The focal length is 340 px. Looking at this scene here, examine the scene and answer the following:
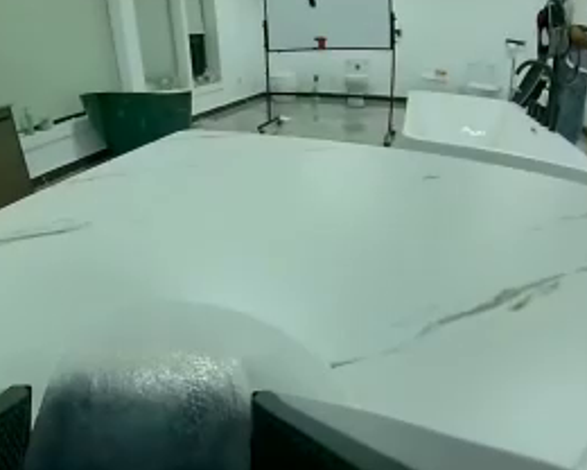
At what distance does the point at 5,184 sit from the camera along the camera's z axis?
1576 millimetres

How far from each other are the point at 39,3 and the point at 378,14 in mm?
2992

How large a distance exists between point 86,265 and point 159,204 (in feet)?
0.342

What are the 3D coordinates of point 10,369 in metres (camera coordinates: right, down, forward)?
(-0.137, 0.073, 0.125)

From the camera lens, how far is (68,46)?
234.0cm

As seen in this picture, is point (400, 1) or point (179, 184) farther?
point (400, 1)

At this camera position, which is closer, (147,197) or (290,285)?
(290,285)

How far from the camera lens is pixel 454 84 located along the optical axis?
4845mm

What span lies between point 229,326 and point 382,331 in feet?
0.265

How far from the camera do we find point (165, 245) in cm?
24.1

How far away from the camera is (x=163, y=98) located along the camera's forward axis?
2.589 m

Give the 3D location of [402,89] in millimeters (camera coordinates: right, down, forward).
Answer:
(1703, -2081, 5098)

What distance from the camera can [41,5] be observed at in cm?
197.8

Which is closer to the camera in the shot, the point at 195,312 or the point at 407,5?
the point at 195,312

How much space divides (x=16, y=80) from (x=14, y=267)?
2.883m

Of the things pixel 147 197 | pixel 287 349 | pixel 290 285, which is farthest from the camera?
pixel 147 197

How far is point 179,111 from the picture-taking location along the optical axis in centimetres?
283.5

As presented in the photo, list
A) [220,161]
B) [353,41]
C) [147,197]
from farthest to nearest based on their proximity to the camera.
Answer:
[353,41] → [220,161] → [147,197]

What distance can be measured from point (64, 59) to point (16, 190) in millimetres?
1498

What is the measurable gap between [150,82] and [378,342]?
4.034 metres

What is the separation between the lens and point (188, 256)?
0.231m

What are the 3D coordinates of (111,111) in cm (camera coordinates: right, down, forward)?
(-141.9, -104.3, 240.9)

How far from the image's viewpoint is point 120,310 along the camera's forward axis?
0.176 metres
